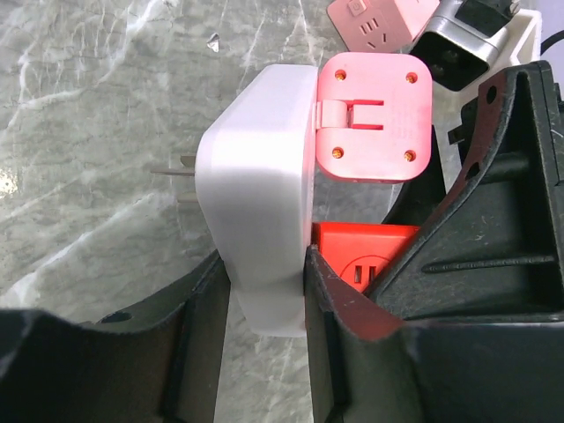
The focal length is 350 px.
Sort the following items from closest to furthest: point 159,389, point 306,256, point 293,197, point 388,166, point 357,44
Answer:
point 159,389 → point 293,197 → point 306,256 → point 388,166 → point 357,44

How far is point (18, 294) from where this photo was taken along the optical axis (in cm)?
17.1

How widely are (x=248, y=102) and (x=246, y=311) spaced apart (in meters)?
0.10

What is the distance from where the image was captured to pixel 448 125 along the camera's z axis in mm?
406

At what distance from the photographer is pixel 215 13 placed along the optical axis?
236 millimetres

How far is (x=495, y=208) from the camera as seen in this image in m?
0.14

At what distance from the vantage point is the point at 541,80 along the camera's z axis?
13.1 centimetres

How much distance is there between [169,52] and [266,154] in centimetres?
16.2

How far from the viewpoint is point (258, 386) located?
0.25 m

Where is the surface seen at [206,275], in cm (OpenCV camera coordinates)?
(-2.3, 1.9, 10.7)

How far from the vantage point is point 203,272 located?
0.361ft

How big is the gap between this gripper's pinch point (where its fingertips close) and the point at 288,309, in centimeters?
3.0

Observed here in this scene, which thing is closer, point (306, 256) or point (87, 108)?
point (306, 256)

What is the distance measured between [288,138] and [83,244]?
0.15 meters

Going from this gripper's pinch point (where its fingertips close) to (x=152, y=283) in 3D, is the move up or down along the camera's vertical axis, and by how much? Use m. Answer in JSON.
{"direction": "down", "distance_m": 0.024}

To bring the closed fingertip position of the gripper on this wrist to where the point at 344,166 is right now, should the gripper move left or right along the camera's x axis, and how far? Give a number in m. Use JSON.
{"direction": "right", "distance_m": 0.037}

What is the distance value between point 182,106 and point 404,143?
0.457 feet

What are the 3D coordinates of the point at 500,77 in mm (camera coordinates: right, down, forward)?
(87, -54, 135)

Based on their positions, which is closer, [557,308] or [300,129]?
[300,129]

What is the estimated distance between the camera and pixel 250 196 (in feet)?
0.33

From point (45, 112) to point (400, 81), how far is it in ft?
0.60

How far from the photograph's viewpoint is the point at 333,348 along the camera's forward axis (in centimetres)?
6.7

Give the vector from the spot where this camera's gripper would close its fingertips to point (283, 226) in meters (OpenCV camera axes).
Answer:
(0.007, -0.014, -0.040)

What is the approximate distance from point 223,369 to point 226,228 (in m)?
0.16

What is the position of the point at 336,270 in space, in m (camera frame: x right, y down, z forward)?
(0.025, 0.026, 0.154)

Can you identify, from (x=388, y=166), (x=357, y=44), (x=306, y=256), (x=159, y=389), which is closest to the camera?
(x=159, y=389)

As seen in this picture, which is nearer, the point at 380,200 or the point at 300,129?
the point at 300,129
